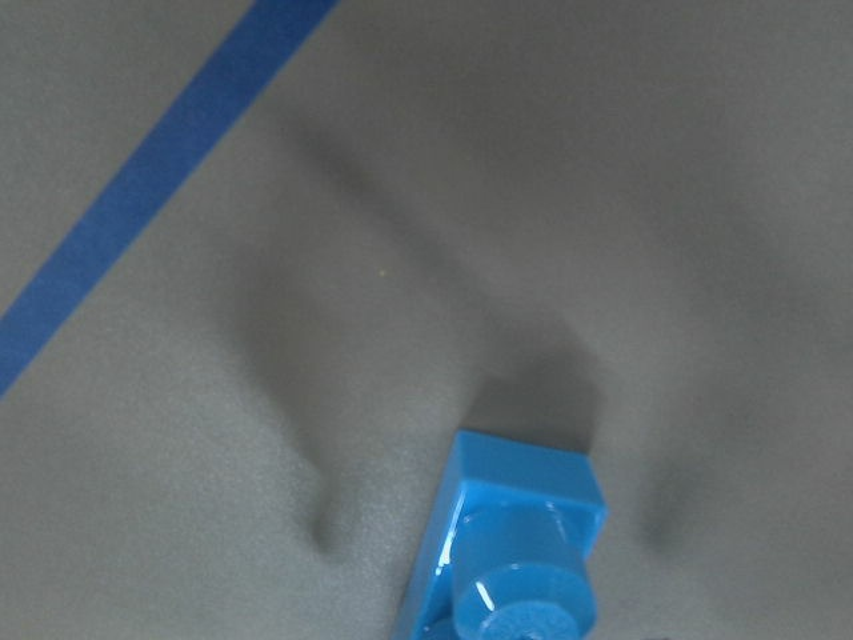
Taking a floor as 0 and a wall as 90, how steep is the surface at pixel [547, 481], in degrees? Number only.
90
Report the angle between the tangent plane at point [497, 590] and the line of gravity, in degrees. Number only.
38
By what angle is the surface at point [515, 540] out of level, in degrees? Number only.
88
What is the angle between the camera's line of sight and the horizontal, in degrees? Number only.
66
